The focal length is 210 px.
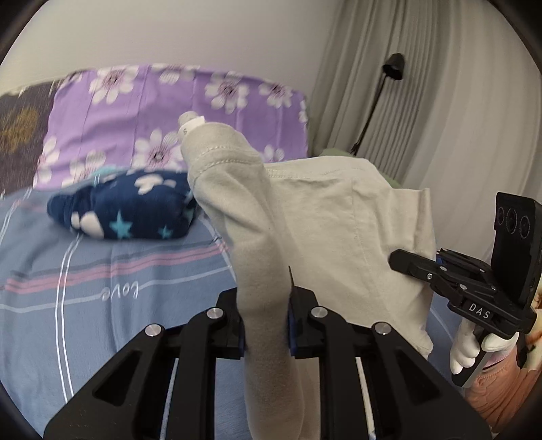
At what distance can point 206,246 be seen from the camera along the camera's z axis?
348 mm

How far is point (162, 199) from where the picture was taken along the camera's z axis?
32.3cm

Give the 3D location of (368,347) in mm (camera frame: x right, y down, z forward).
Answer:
(37, 47, 60)

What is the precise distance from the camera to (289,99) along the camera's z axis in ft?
3.826

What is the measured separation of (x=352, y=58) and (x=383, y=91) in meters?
0.340

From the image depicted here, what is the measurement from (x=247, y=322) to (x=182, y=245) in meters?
0.299

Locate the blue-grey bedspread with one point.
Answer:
[85, 288]

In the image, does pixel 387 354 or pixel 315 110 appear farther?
pixel 315 110

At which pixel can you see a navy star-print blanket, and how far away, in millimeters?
(125, 213), 309 millimeters

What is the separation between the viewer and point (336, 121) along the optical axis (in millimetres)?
1278

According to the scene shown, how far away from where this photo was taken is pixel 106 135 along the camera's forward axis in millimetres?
630

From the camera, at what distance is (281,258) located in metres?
0.085

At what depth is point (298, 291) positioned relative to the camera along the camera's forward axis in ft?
0.305

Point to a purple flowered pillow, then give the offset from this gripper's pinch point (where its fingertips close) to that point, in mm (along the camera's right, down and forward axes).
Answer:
[136,112], offset (-591, -515, 562)

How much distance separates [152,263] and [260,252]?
0.277 meters

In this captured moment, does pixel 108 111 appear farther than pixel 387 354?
Yes

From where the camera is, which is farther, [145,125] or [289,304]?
[145,125]

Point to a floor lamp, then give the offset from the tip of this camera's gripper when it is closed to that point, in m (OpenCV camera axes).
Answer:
(393, 64), offset (0.615, -0.806, 0.543)

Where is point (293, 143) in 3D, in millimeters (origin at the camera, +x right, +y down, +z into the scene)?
(146, -463, 1196)

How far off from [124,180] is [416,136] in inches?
47.25

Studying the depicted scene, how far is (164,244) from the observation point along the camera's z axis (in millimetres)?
330

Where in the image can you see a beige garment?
(322, 220)
